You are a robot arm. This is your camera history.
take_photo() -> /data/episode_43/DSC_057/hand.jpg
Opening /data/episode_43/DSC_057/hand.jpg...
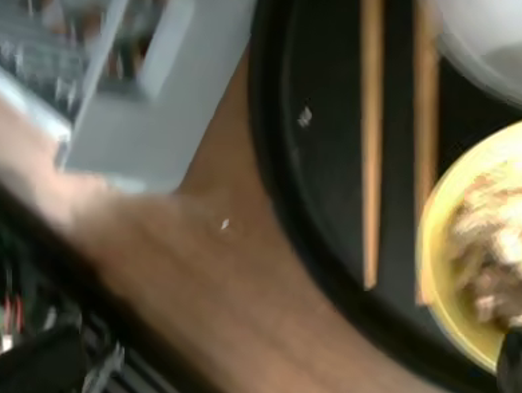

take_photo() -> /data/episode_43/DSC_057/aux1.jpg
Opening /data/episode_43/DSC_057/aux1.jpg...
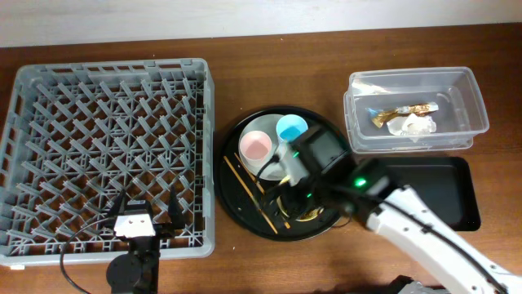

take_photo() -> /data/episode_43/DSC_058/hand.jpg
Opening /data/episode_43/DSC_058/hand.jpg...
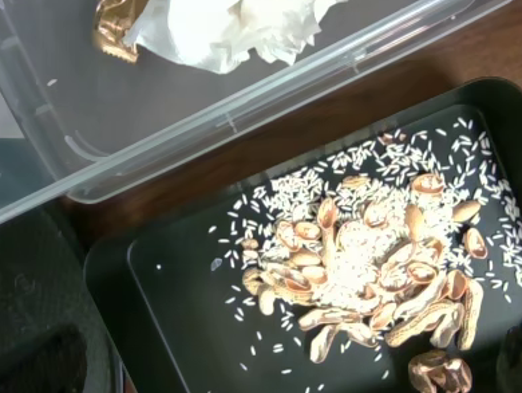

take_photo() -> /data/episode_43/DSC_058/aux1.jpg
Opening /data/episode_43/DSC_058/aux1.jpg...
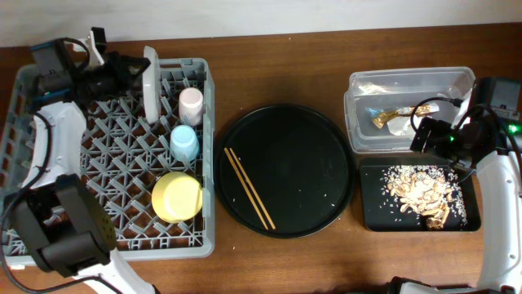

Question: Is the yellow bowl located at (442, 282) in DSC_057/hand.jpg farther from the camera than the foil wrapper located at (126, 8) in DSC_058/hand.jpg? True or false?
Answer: false

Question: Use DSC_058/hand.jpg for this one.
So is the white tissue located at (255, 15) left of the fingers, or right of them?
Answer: left

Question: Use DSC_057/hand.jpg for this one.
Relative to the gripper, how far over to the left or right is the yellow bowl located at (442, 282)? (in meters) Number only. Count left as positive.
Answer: -0.07

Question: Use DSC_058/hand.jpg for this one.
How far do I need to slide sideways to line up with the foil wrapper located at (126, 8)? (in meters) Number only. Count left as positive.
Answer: +0.09

